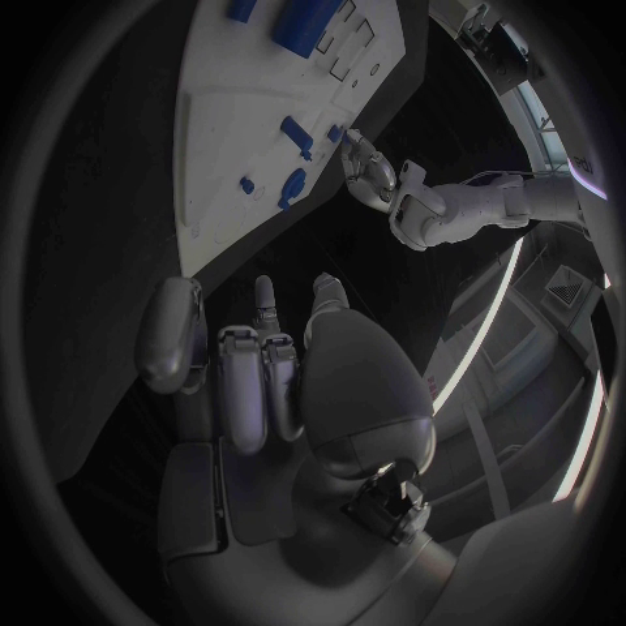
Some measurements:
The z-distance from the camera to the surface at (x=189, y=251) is 189 millimeters.
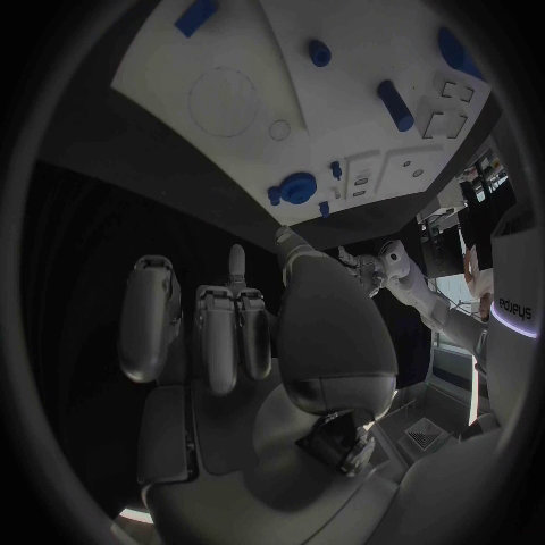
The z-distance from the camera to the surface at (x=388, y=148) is 149 millimeters.
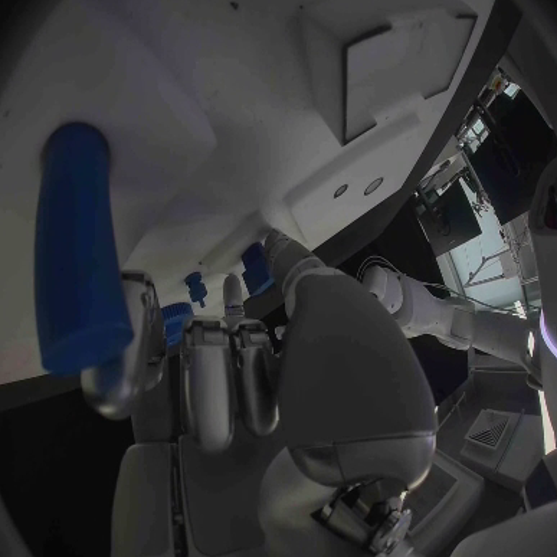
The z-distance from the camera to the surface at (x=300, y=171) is 110 millimeters.
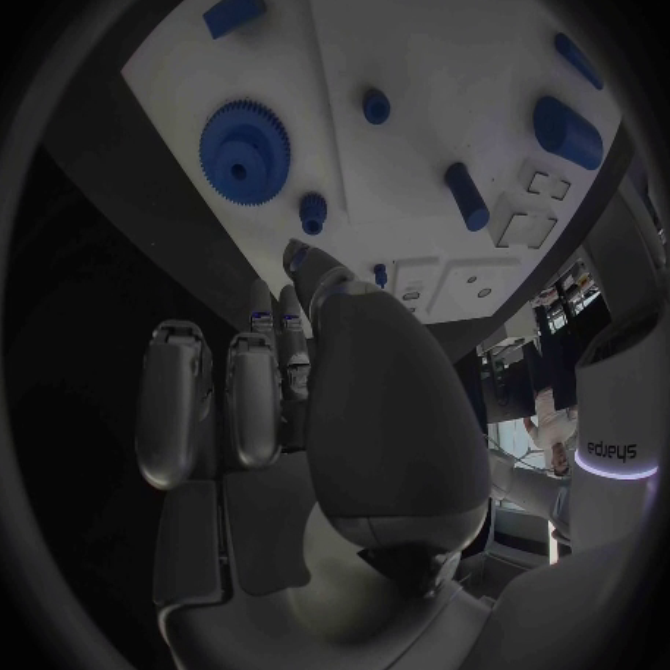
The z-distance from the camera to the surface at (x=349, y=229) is 170 millimeters.
